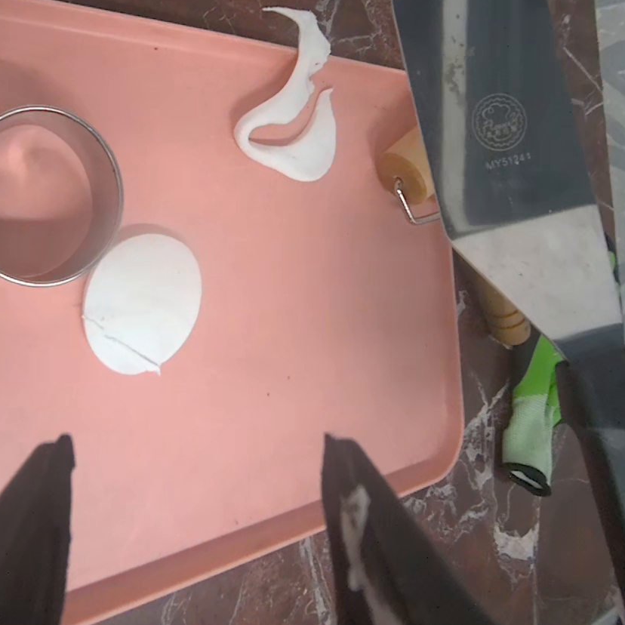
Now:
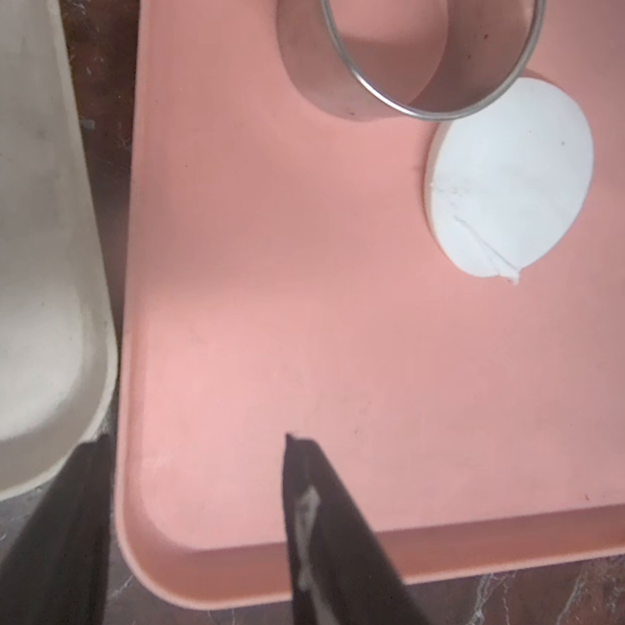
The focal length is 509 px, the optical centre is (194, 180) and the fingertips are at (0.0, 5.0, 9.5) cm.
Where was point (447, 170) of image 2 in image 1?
[95, 304]
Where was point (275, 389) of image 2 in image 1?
out of view
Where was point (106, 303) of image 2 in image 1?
out of view
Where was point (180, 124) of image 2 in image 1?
out of view
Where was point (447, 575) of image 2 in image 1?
[133, 605]
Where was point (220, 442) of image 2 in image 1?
out of view
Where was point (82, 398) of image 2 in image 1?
out of view
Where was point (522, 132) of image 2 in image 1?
[148, 268]
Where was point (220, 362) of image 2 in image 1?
out of view
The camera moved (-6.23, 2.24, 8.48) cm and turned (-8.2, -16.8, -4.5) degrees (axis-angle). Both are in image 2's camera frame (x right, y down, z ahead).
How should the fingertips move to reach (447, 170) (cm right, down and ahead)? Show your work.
In image 1: (95, 304)
Lens distortion: small
Corrected for the turn = (95, 304) rotated by (8.2, 16.8, 4.5) degrees = (240, 225)
Disparity in x = 240 - 447 = -207 px
Pixels from centre = 240 - 194 = 46 px
Depth = (focal length · move right - pixels from centre · move ahead) / disparity = (509 · (-6.23) - 46 · 8.48) / (-207) = (-3171.07 - 390.08) / (-207) = -3561.15 / (-207) = 17.2 cm
Right of the camera = (x - centre x) · depth / focal length = (447 - 194) · 17.2 / 509 = 8.5 cm
Down from the camera = (y - centre y) · depth / focal length = (170 - 180) · 17.2 / 509 = -0.3 cm
From the fingertips = (right, down, depth) - fingertips = (8.5, -0.3, 17.2) - (0.0, 5.0, 9.5) = (8.5, -5.3, 7.7) cm
Between the fingers? no
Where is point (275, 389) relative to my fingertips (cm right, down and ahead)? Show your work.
In image 1: out of view, so can't triangulate
Estimated depth ≈ 16.9 cm
Right of the camera ≈ 2.7 cm
Down from the camera ≈ 6.5 cm
From the fingertips = (right, down, depth) - fingertips = (2.7, 6.5, 16.9) - (0.0, 5.0, 9.5) = (2.7, 1.5, 7.4) cm
Between the fingers? no
